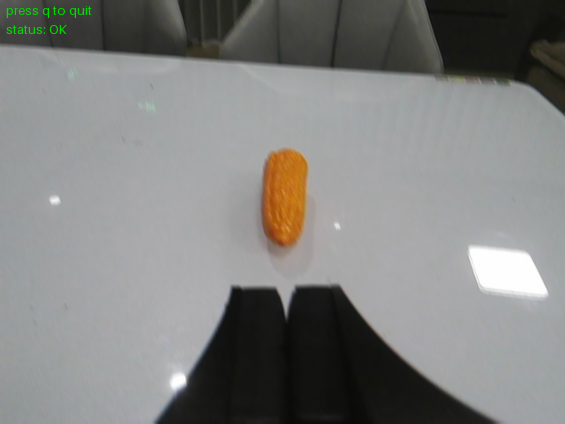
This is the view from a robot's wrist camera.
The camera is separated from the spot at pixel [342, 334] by 9 cm.
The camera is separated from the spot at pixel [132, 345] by 30 cm.
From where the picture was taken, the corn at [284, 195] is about 39 cm away.
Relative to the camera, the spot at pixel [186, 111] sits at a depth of 66 cm.
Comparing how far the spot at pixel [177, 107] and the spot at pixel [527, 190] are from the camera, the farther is the spot at pixel [177, 107].
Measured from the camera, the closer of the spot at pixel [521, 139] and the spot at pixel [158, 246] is the spot at pixel [158, 246].
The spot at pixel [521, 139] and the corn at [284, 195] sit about 42 cm from each other.
